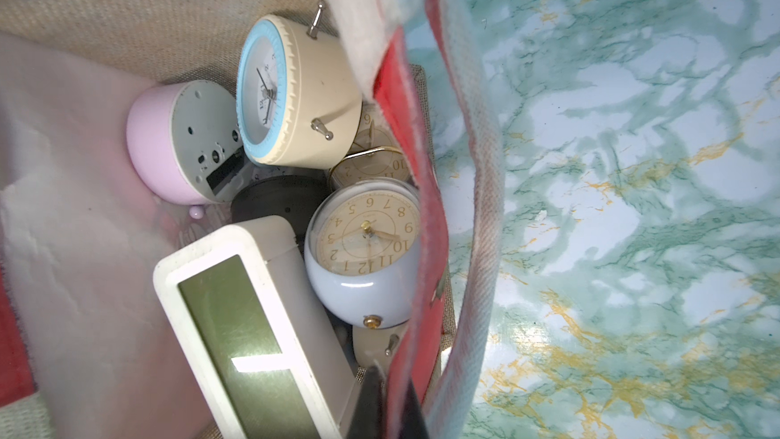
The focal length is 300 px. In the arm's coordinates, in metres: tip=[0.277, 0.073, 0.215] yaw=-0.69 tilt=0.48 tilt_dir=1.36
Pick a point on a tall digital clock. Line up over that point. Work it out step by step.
Tall digital clock: at (248, 358)
Spot straight below the gripper: (399, 308)
Offset right in the picture ≈ -0.080 m
Offset up in the picture ≈ -0.026 m
Picture right, in the arm's axes = (cos(yaw), sin(yaw)) = (cos(-0.69), sin(-0.69)) = (0.771, -0.637)
Picture up, in the arm's axes = (-sin(yaw), cos(yaw)) = (0.637, 0.771)
Move = offset right * picture right + offset up * picture up = -0.080 * (0.771, -0.637) + (-0.026) * (0.637, 0.771) = (-0.078, 0.031) m
Target = tip + move = (0.277, 0.073) + (-0.078, 0.031) = (0.199, 0.104) m
Length of the move = sqrt((-0.078)^2 + 0.031^2) = 0.084 m
Lined up before the move (within 0.02 m)? 0.084 >= 0.02, so no
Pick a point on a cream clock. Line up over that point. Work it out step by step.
Cream clock: at (299, 90)
Spot straight below the gripper: (399, 308)
Offset right in the picture ≈ -0.055 m
Offset up in the picture ≈ 0.111 m
Picture right, in the arm's axes = (cos(yaw), sin(yaw)) = (cos(-0.69), sin(-0.69)) = (0.771, -0.637)
Picture up, in the arm's axes = (-sin(yaw), cos(yaw)) = (0.637, 0.771)
Move = offset right * picture right + offset up * picture up = -0.055 * (0.771, -0.637) + 0.111 * (0.637, 0.771) = (0.028, 0.121) m
Target = tip + move = (0.277, 0.073) + (0.028, 0.121) = (0.305, 0.194) m
Length of the move = sqrt(0.028^2 + 0.121^2) = 0.124 m
Lined up before the move (within 0.02 m)? 0.124 >= 0.02, so no
